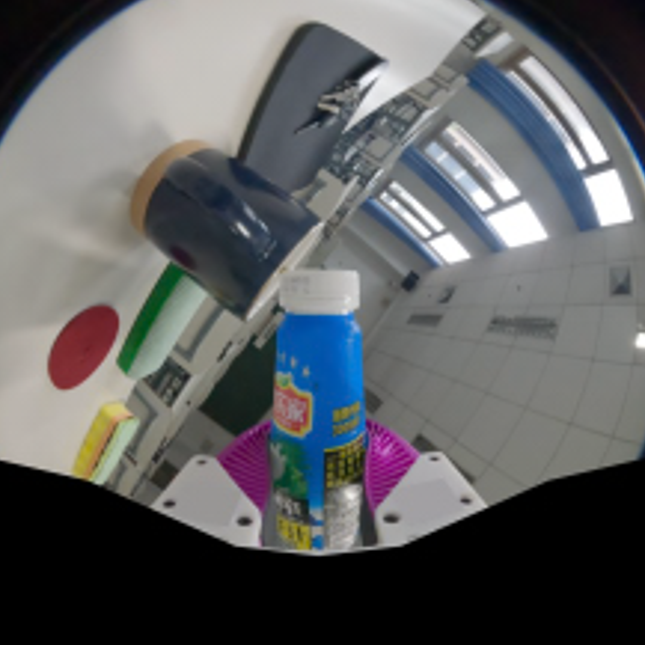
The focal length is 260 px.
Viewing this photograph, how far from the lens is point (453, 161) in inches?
126.64

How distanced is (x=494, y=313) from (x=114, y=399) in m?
3.74

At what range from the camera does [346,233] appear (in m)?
6.27

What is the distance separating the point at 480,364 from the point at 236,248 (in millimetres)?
3192

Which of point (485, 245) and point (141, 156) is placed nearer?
point (141, 156)

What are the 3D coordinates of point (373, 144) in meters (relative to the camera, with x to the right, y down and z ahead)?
(0.507, -1.756, 2.088)

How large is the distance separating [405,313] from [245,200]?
5856 millimetres

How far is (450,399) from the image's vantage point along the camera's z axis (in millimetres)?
2676

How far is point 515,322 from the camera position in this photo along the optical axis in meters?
2.46

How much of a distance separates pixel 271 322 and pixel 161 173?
451.2 centimetres

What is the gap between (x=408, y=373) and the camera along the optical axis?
3.89 metres

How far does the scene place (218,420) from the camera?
18.749 ft

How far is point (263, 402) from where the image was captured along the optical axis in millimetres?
5877

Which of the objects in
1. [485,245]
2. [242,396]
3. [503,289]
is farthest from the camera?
[242,396]

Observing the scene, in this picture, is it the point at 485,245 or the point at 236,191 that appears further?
the point at 485,245

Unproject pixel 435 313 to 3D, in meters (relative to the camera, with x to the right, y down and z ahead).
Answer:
(2.062, -0.161, 4.443)

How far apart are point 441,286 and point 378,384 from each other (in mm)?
2390

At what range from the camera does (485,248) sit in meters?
4.00

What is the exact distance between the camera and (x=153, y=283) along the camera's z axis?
0.716ft

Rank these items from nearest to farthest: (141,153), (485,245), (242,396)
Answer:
(141,153) → (485,245) → (242,396)

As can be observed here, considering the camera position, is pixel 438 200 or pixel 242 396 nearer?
pixel 438 200

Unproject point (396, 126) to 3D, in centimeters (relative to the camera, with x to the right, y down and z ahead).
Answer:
(56.5, -146.8, 147.0)

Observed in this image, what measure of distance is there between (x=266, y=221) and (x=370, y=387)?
479.5 centimetres
